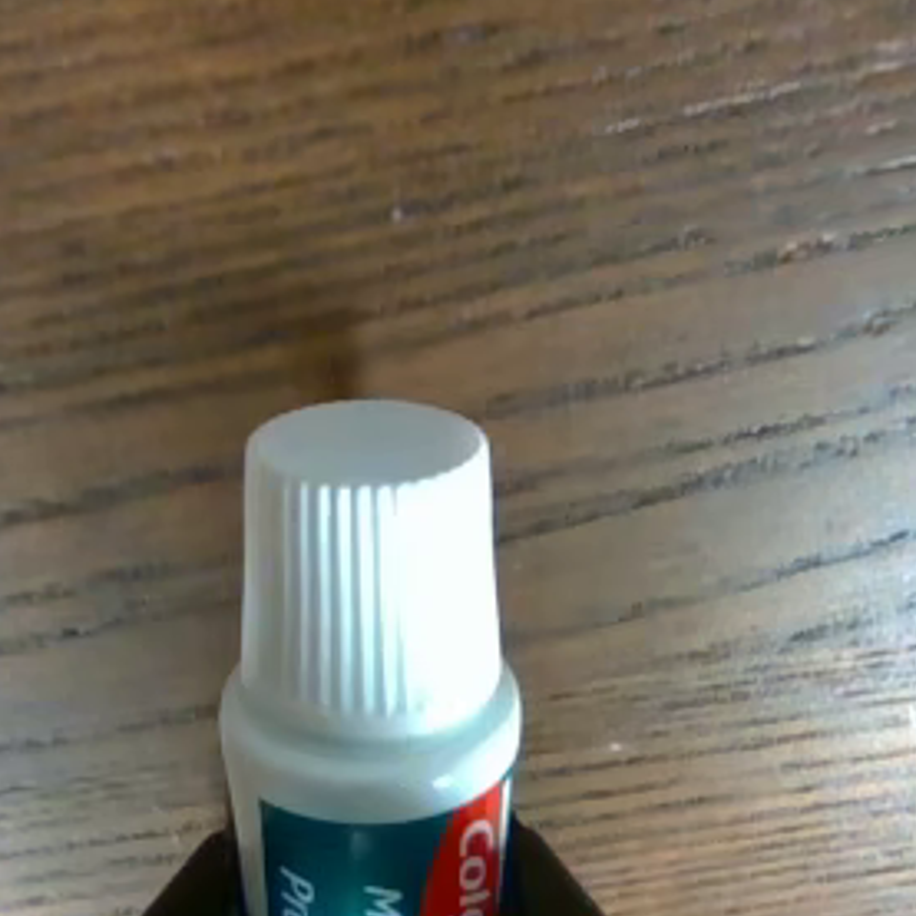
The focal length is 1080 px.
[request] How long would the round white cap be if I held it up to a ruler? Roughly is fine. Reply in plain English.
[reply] Estimated 1 inch.
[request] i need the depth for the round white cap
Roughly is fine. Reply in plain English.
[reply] Close to 3 inches.
